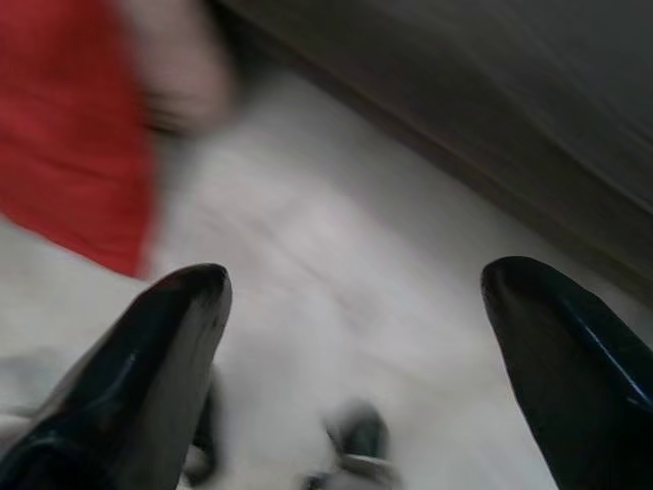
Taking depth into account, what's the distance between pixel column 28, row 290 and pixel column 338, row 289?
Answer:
54.7 cm
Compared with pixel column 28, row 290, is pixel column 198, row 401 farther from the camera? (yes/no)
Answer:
no
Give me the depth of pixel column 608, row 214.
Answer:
31.3 cm
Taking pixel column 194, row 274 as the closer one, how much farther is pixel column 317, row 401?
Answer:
52.5 cm
